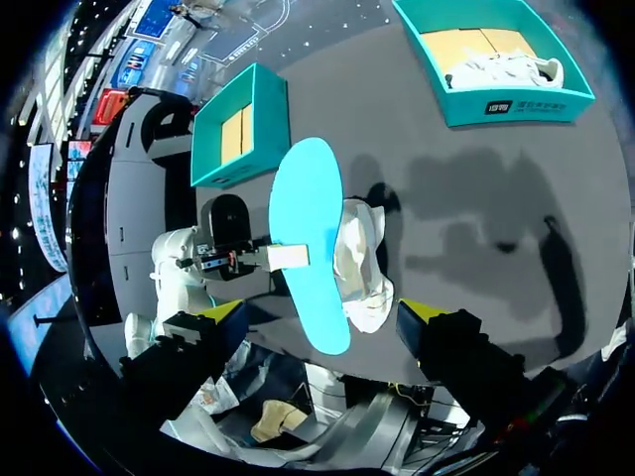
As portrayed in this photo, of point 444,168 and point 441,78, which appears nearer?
point 441,78

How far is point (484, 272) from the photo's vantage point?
1.048 feet

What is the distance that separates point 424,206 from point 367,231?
5.26 inches

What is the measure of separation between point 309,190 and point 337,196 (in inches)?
1.26

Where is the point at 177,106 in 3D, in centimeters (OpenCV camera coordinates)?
(-200.0, -168.7, 202.2)

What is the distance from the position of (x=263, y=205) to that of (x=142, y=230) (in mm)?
2165

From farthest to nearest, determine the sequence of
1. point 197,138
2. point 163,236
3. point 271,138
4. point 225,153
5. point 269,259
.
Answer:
point 225,153 > point 197,138 > point 271,138 > point 163,236 > point 269,259

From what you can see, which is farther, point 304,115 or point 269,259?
point 304,115

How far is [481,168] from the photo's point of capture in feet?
1.026

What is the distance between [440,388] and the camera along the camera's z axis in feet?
1.715

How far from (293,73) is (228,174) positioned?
1.263 ft

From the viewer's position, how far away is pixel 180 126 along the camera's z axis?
2.124m

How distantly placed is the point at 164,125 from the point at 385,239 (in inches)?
116.02

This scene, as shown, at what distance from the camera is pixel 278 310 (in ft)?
2.033

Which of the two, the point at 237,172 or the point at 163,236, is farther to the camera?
the point at 237,172

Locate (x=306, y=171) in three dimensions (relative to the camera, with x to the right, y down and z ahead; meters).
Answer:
(-0.017, -0.062, 0.219)

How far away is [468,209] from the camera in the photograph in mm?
336

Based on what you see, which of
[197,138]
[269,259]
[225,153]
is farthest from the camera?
[225,153]

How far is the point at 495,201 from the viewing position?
11.91 inches

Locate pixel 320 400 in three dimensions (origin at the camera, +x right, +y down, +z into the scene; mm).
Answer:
(-6, 885, 821)

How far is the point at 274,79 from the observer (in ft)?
1.646

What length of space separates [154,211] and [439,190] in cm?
269.3

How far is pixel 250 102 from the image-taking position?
0.634 metres
